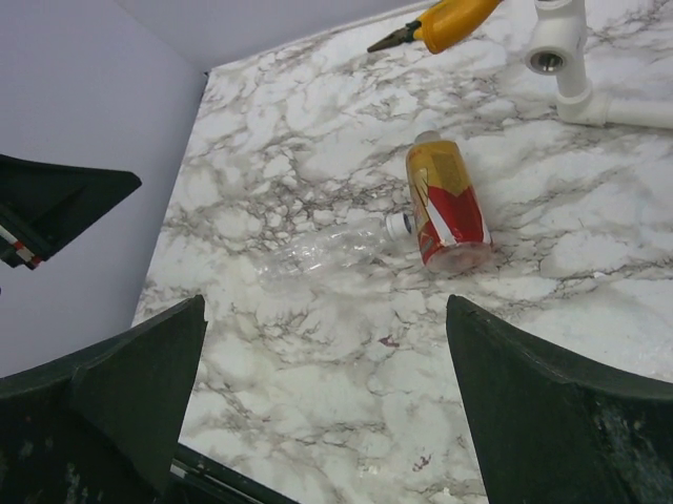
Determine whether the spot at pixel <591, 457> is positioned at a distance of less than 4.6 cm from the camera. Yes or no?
no
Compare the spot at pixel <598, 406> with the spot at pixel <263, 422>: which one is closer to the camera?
The spot at pixel <598, 406> is closer.
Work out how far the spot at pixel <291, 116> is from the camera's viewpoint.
Roughly 70.4 cm.
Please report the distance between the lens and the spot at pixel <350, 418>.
I'd say 49.1 cm.
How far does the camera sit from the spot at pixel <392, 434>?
That's 45.9 cm.
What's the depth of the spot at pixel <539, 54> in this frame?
Close to 33.7 cm.
